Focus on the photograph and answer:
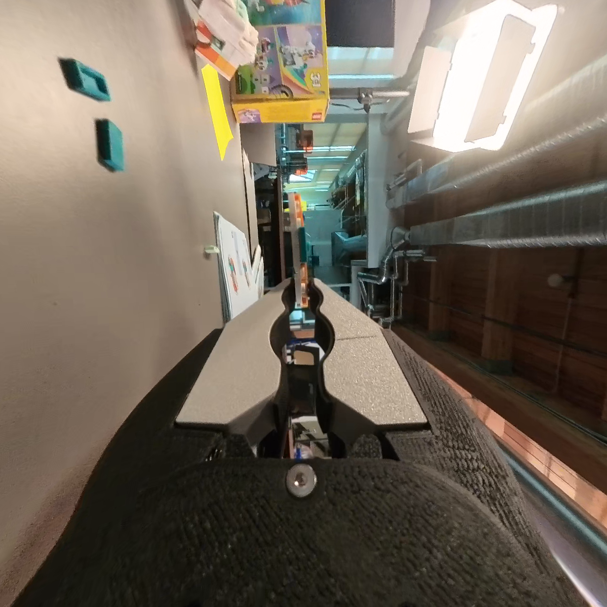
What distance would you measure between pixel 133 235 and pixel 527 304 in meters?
3.87

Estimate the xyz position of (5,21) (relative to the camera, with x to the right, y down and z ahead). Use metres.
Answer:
(-0.075, -0.071, 0.064)

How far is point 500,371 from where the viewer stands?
3.15 m

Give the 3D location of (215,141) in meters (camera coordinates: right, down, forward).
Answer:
(-0.092, -0.169, 0.266)

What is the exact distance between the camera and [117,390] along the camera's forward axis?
0.10m

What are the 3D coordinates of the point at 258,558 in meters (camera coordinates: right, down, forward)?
(-0.007, 0.041, 0.041)

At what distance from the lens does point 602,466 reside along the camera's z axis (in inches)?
71.38

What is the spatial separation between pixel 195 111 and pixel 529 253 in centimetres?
376.2

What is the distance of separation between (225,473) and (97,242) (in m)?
0.09

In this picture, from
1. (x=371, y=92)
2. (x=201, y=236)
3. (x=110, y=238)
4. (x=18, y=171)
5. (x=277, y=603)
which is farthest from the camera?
(x=371, y=92)

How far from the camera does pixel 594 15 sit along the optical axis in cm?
209.5

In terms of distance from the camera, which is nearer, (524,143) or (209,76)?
(209,76)

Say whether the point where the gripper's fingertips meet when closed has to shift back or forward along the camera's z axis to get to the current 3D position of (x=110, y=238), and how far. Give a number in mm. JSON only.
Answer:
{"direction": "back", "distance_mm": 55}

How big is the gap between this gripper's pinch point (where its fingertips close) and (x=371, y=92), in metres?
0.79

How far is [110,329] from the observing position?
0.314ft

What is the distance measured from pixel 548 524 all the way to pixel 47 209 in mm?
3161

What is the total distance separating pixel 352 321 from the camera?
0.328ft

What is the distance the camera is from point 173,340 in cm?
14.7

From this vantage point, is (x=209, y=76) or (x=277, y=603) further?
(x=209, y=76)

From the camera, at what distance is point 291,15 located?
1.191 ft

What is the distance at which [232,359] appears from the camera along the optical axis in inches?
3.27

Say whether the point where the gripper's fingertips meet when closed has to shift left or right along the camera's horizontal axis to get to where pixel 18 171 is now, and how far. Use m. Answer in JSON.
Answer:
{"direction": "left", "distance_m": 0.073}

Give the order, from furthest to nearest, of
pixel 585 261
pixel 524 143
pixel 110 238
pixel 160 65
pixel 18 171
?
pixel 585 261 > pixel 524 143 > pixel 160 65 > pixel 110 238 > pixel 18 171

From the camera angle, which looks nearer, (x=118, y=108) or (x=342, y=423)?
(x=342, y=423)

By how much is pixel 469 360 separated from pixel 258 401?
418.1 centimetres

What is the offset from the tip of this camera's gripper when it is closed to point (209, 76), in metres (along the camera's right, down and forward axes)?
(-0.093, -0.213, 0.100)

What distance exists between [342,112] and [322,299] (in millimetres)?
5781
